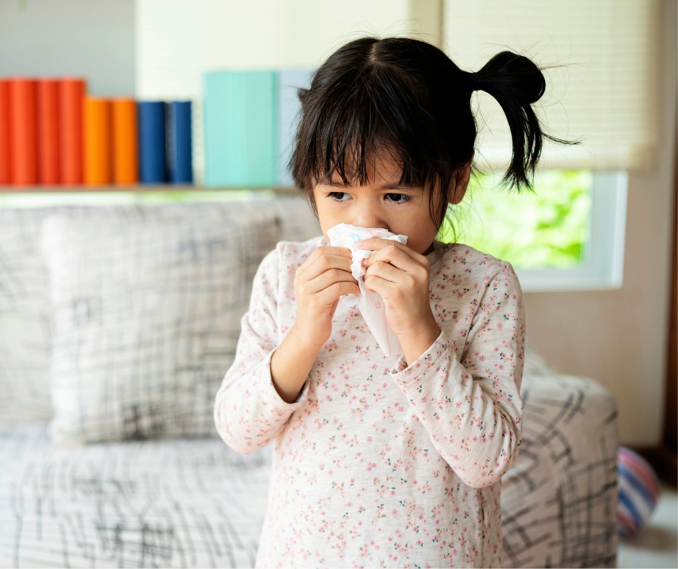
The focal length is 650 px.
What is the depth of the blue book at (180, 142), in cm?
194.3
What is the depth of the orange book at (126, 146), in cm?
190.6
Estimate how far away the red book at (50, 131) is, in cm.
187.9
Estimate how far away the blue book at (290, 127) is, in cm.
193.8
